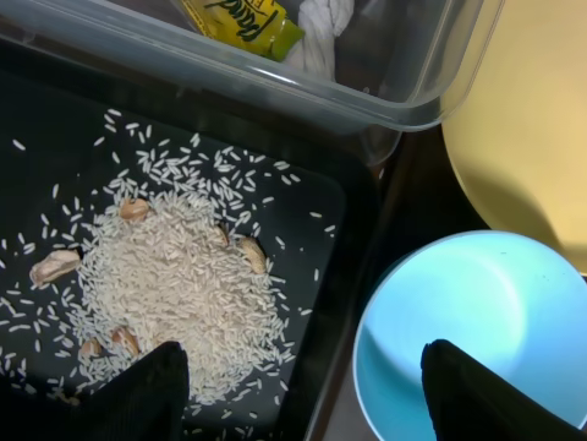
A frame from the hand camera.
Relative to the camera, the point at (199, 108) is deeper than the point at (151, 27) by ten centimetres.
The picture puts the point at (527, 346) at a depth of twenty-two centimetres.
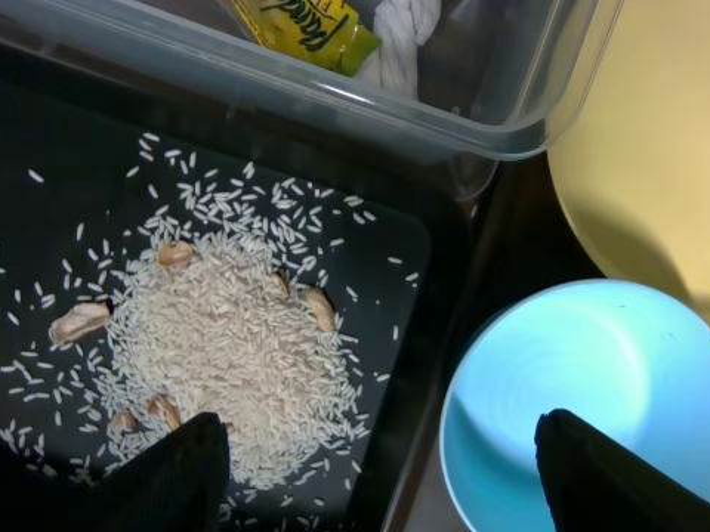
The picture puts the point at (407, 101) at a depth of twelve centimetres.
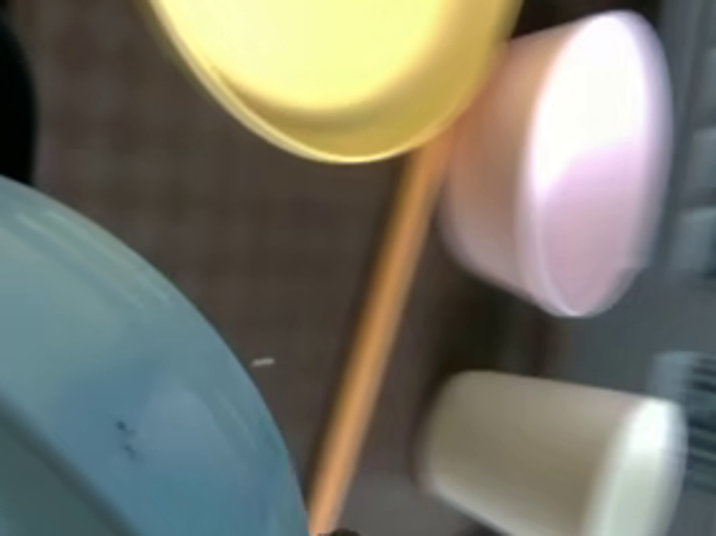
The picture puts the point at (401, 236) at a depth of thirty-one centimetres.
